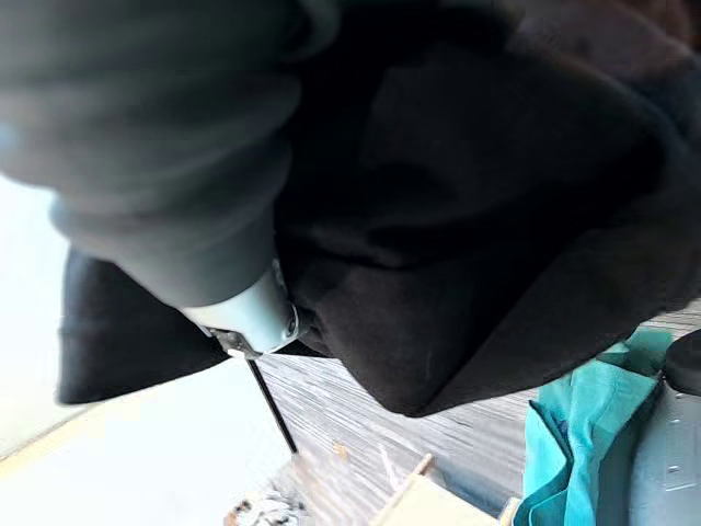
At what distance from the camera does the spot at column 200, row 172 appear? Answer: 6.6 cm
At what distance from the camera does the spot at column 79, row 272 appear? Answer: 12.5 cm
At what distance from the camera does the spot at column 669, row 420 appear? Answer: 23.1 cm
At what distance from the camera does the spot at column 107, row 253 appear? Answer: 7.8 cm
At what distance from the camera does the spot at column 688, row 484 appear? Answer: 21.3 cm
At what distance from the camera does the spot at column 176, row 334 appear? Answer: 12.5 cm
